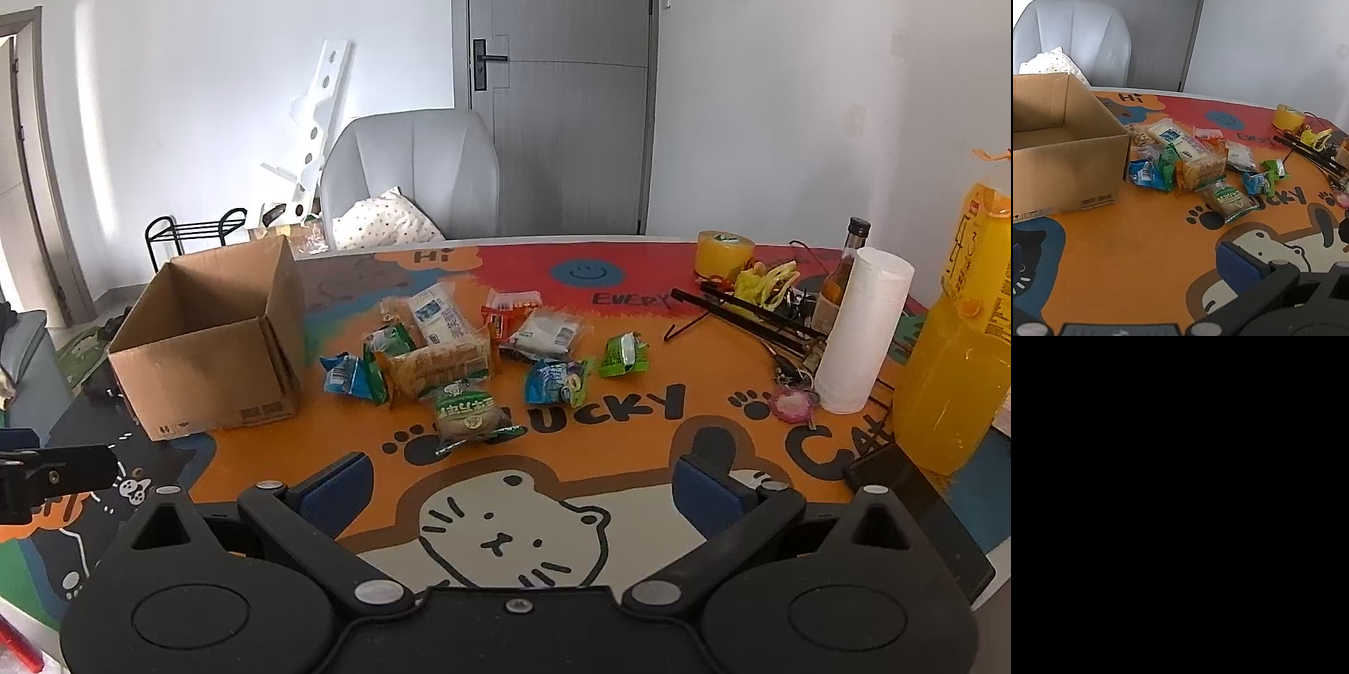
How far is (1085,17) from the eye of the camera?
3.373ft

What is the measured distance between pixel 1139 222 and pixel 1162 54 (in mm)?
1962

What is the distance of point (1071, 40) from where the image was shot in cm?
104.4

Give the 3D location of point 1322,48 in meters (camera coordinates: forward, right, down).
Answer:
(1.031, 0.590, -0.469)

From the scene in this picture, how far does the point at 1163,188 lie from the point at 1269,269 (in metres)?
0.299

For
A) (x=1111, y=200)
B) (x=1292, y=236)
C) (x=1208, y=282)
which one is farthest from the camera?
(x=1292, y=236)

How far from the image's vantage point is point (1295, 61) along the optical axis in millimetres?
1186

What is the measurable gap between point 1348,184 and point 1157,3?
1808 mm

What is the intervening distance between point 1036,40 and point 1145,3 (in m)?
1.121

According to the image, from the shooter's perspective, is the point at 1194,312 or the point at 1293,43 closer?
the point at 1194,312

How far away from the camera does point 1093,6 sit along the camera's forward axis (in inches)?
40.72

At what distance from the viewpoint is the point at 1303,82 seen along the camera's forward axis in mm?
1155

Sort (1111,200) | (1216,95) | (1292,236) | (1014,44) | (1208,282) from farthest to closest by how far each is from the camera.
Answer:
(1216,95) → (1014,44) → (1292,236) → (1111,200) → (1208,282)

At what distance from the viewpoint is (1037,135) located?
423 millimetres

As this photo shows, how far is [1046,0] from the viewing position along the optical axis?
954 mm

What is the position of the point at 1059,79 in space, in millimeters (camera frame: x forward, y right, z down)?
(413, -180, -137)

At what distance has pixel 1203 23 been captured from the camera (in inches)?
76.75

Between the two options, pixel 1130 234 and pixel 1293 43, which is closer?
pixel 1130 234

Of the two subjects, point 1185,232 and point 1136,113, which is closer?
point 1185,232

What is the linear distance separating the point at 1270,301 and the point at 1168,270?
0.239 m

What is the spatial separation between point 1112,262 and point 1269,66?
4.334 ft

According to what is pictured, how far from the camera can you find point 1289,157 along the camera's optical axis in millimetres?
606

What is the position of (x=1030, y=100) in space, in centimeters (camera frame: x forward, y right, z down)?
(40.1, -22.3, -10.5)
